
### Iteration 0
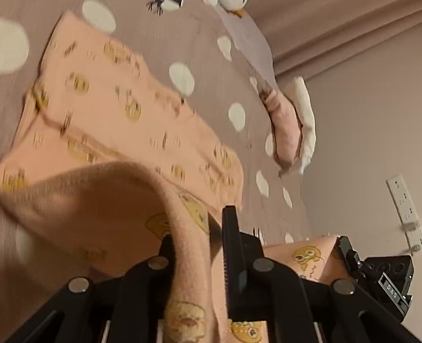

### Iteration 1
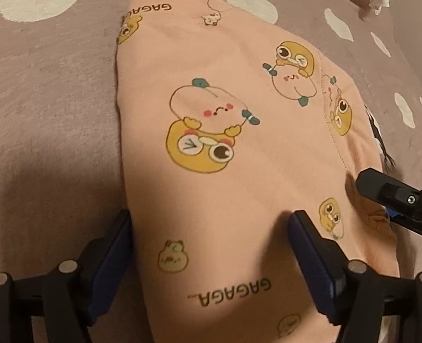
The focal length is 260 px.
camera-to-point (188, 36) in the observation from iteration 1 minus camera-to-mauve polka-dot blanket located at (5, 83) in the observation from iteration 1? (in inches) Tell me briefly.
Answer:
By about 1.4 inches.
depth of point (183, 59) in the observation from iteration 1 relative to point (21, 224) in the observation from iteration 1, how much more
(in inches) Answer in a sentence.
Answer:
It's 1.5 inches farther away.
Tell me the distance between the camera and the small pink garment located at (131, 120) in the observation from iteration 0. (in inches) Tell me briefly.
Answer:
11.8 inches, roughly.
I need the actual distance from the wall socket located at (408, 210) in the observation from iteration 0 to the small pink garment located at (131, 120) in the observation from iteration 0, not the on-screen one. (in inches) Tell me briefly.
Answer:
Roughly 51.0 inches.
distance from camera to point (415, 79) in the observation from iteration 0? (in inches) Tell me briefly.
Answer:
About 45.2 inches from the camera.
